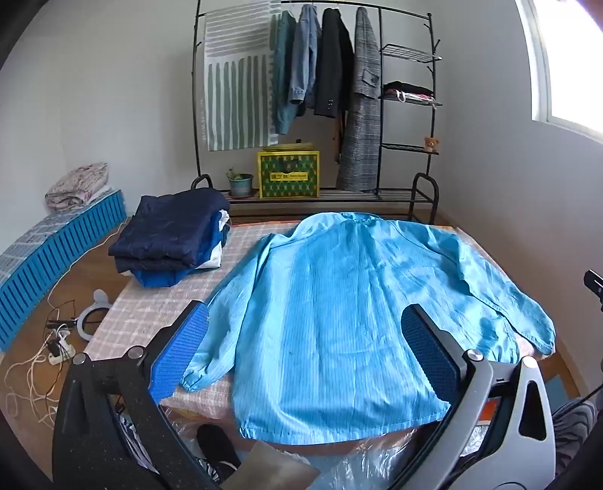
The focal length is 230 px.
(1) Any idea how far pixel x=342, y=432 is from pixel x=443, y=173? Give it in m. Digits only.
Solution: 1.745
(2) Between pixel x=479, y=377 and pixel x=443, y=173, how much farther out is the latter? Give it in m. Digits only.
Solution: 1.407
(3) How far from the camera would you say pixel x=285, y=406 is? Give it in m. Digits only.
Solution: 0.274
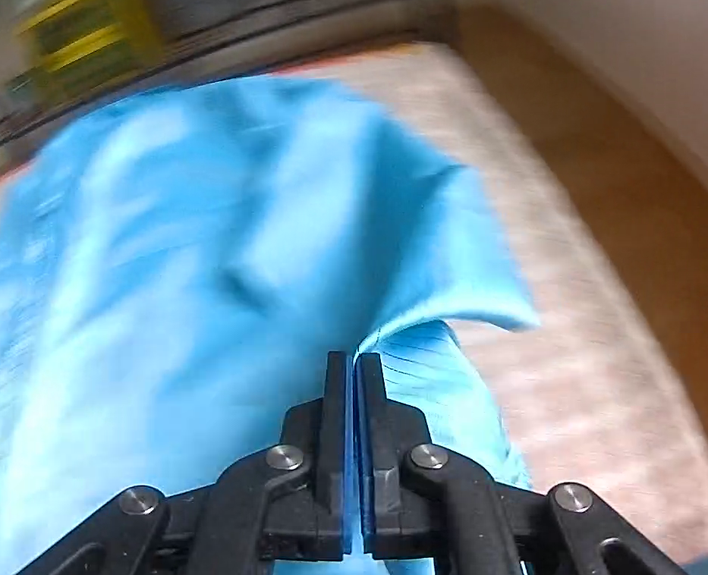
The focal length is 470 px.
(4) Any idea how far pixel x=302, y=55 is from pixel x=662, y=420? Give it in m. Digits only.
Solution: 1.372
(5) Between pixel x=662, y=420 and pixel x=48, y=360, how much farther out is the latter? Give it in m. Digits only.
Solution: 0.099
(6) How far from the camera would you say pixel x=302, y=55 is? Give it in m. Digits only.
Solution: 1.294
